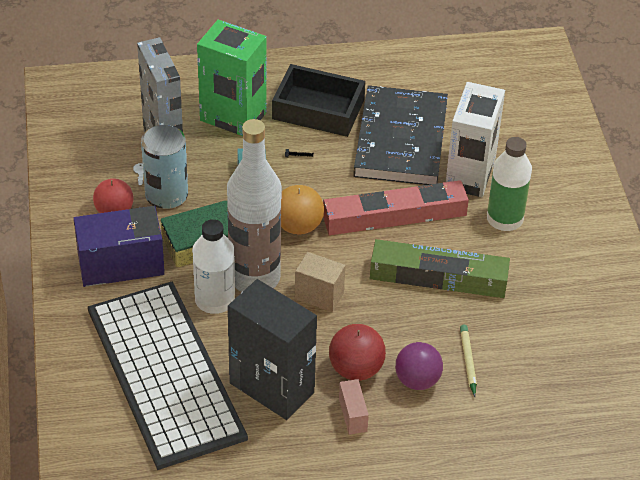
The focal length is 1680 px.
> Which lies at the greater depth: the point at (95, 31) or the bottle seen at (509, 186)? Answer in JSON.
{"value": "point at (95, 31)"}
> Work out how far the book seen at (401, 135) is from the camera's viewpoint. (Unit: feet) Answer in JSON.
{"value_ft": 8.7}
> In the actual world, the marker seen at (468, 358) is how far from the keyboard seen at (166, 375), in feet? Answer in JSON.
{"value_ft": 1.4}
